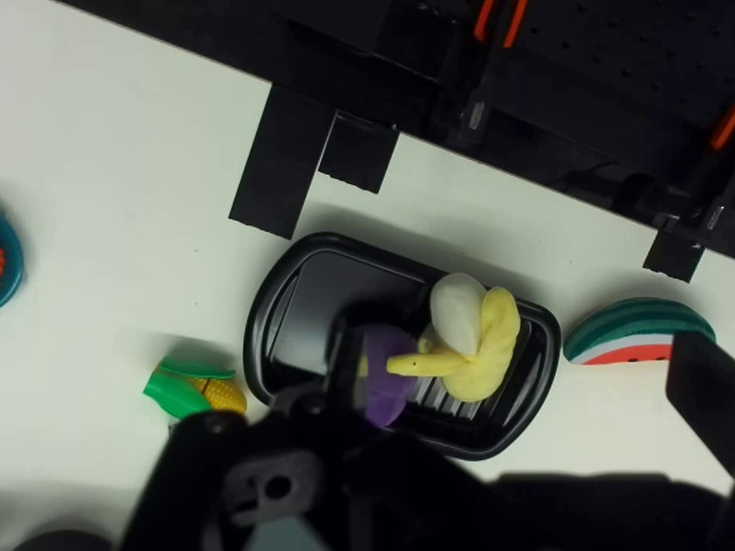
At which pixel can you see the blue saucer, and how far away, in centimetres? column 14, row 257, 42.7 centimeters
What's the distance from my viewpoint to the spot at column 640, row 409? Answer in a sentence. It's roughly 51.6 centimeters from the lens.
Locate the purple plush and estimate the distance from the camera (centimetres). column 390, row 379, 41.1 centimeters
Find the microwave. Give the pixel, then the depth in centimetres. I can't answer that: there isn't a microwave in the photo.
